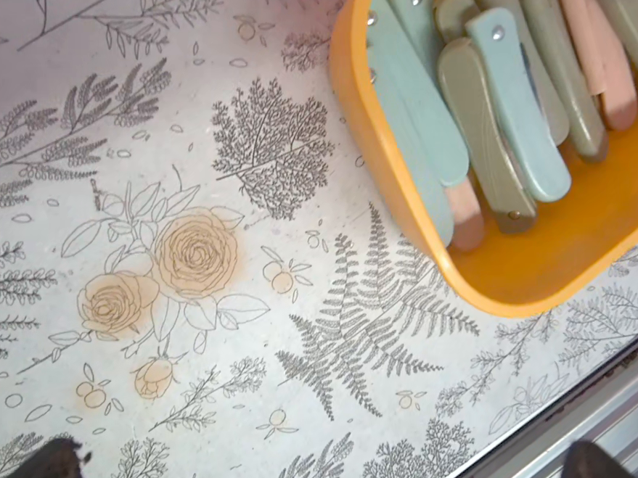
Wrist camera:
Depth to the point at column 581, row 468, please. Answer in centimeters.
The camera is 9.2 centimeters from the point at column 581, row 468.

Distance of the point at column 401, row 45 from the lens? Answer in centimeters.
Approximately 21.7 centimeters.

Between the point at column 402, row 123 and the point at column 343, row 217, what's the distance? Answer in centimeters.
Just about 5.8 centimeters.

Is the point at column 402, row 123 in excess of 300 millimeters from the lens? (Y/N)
N

